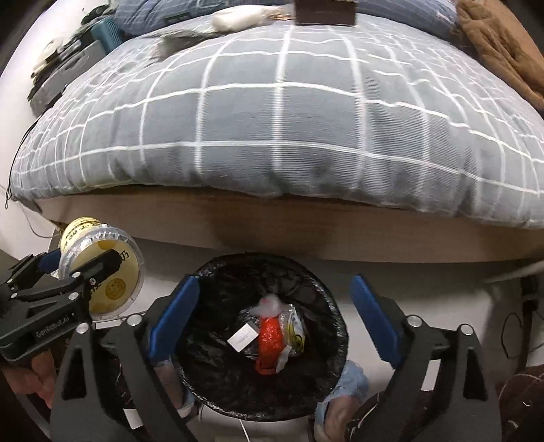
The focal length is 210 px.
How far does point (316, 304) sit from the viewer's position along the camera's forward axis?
32.6 centimetres

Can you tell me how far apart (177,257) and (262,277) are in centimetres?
36.5

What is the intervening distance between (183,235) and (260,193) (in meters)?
0.21

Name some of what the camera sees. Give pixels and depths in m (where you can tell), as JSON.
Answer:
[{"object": "dark wrapper", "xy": [180, 38]}, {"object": "white pouch", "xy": [237, 15]}, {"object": "bin", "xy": [210, 373], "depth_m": 0.296}, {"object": "dark brown box", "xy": [322, 12]}]

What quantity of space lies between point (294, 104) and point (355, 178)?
0.06 metres

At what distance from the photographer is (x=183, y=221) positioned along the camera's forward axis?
247 mm

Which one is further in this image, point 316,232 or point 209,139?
point 316,232

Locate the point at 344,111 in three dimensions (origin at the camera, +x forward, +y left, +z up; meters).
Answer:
(0.103, -0.038, 0.063)

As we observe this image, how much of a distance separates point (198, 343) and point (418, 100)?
46.0 cm

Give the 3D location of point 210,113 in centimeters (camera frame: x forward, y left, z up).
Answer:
(11.0, 4.0, 6.5)

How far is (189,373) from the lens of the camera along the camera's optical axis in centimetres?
25.3

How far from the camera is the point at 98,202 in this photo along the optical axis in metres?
0.23

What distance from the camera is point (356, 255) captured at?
28.7 cm

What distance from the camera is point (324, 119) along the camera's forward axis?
4.11 inches

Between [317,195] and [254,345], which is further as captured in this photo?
[254,345]

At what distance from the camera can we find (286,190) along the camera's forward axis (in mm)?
133

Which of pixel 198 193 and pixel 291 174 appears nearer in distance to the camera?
pixel 291 174

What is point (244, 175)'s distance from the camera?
0.398 feet
